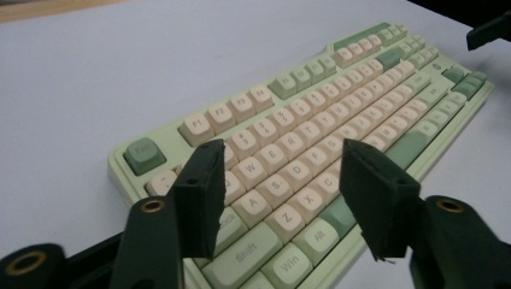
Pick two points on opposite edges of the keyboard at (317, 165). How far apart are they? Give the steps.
Actual size ≈ 14.3 cm
Endpoints: (275, 76), (360, 253)
Size in pixels = sqrt((360 - 275)^2 + (253 - 76)^2) = 196 px
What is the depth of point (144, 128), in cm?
21.8
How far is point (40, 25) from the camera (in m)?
0.29
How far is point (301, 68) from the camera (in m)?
0.23
